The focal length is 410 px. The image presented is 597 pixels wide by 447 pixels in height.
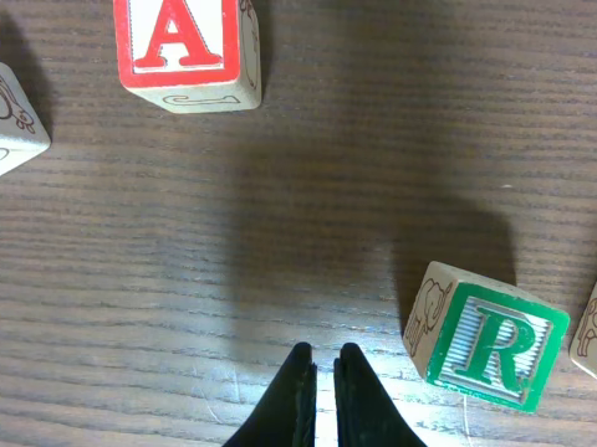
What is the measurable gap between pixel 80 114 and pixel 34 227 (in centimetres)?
4.0

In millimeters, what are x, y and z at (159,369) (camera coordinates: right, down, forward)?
(-46, 48, 136)

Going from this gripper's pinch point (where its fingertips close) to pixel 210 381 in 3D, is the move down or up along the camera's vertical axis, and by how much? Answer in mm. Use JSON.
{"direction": "down", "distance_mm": 18}

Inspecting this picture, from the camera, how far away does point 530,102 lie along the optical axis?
0.12 m

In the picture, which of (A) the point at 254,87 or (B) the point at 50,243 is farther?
(B) the point at 50,243

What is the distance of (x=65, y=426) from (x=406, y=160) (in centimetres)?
14.4

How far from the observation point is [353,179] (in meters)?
0.13

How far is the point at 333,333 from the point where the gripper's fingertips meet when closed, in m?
0.04

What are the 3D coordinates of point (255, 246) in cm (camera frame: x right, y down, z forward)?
(-1.3, 0.7, 13.1)

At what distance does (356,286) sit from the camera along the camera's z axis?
0.13 m

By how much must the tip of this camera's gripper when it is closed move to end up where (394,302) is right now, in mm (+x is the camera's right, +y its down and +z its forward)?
(26, -9, 33)

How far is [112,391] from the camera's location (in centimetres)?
13.8

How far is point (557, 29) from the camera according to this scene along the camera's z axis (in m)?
0.12

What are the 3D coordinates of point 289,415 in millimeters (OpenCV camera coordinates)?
(-1, 31, 66)

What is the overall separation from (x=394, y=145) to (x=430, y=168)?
1.3cm

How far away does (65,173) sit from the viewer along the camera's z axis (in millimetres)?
134

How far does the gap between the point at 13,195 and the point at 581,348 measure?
18.8 centimetres

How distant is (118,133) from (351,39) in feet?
0.26

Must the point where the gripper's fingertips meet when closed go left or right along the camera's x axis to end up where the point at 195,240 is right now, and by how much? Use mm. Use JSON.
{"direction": "left", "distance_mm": 38}

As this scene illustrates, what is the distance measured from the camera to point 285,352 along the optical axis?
0.433 feet

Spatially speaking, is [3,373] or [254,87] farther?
[3,373]

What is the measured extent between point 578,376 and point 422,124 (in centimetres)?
9.7

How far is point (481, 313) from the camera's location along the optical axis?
9.7cm

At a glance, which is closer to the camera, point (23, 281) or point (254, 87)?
point (254, 87)

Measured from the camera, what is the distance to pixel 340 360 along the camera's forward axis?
87 mm
